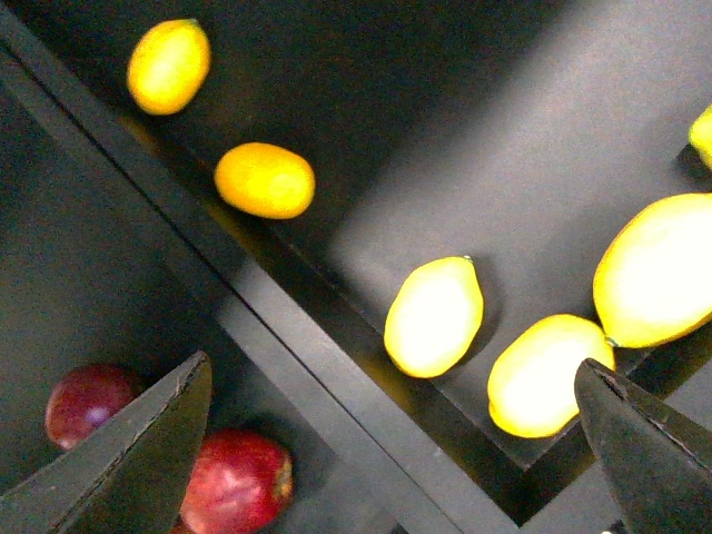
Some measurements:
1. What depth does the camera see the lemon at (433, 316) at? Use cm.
26.6 cm
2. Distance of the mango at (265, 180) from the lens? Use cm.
32.4 cm
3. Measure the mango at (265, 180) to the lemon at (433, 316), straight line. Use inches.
6.2 in
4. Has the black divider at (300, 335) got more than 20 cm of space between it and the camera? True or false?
true
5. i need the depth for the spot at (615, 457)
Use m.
0.087 m
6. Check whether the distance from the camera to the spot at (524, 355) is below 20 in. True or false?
true
